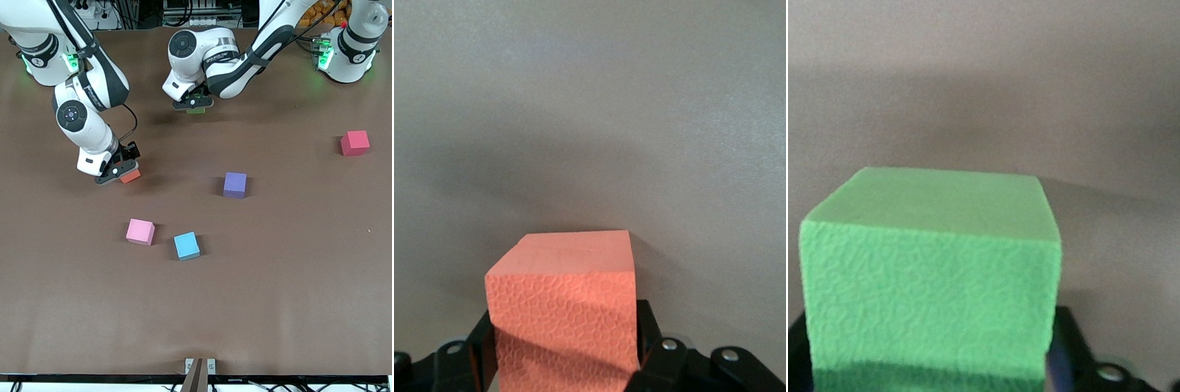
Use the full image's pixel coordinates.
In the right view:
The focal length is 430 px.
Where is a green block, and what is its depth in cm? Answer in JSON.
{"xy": [931, 282], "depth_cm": 9.9}
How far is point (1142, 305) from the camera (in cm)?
16.6
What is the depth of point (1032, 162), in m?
0.148
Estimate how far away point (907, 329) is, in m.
0.103
